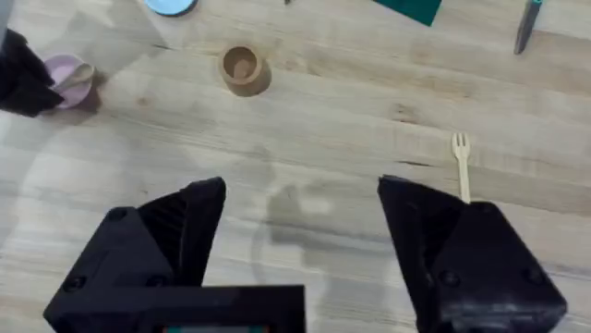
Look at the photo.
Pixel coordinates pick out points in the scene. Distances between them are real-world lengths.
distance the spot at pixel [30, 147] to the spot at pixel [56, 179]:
60 mm.
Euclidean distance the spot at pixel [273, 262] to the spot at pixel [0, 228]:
375 mm.
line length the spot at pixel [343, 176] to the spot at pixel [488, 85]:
262 mm.
